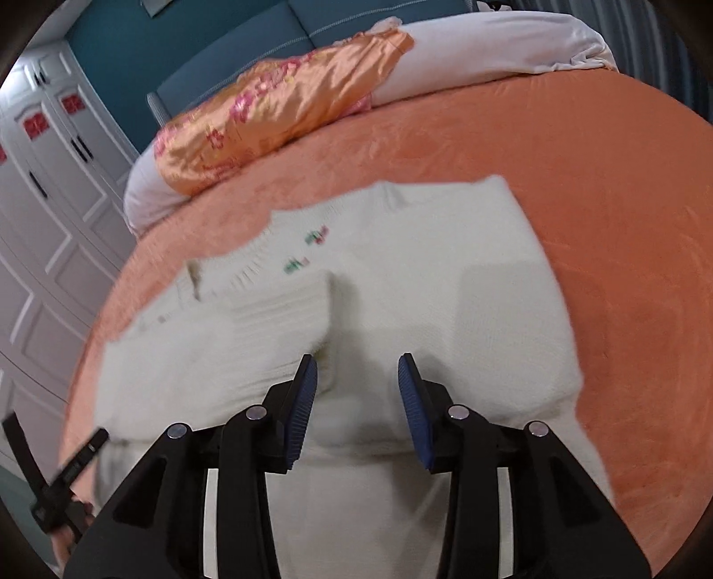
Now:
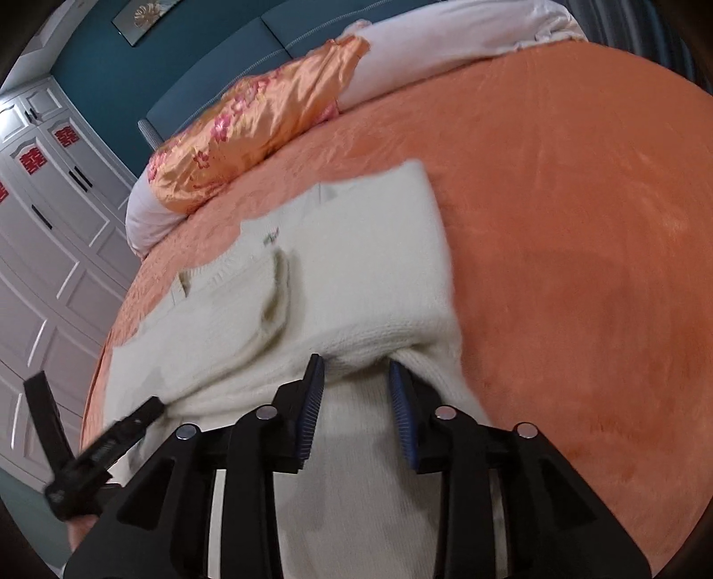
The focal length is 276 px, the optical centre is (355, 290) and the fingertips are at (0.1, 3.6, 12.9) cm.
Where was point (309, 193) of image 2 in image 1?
[370, 192]
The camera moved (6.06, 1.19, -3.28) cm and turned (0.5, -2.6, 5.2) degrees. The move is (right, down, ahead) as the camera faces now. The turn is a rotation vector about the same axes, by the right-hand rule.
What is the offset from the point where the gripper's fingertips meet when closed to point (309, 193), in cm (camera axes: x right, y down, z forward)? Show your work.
Same point in image 1: (370, 192)
Lens distortion: small
Without the rotation = (370, 192) rotated by (-0.5, 2.6, -5.2) degrees = (374, 193)
Shift in x = 374 − 309 = 65 px
Pixels from centre = 374 − 355 = 19 px
Depth = (focal length × move right − pixels from centre × move ahead) / shift = (276 × 6.06 − 19 × (-3.28)) / 65 = (1672.56 − (-62.32)) / 65 = 1734.88 / 65 = 26.7 cm
Right of the camera ≈ -4.6 cm
Down from the camera ≈ -9.9 cm
From the fingertips = (right, down, depth) − fingertips = (-4.6, -9.9, 26.7) − (0.1, 3.6, 12.9) = (-4.7, -13.5, 13.8) cm
Would the fingertips close on that exact spot? no
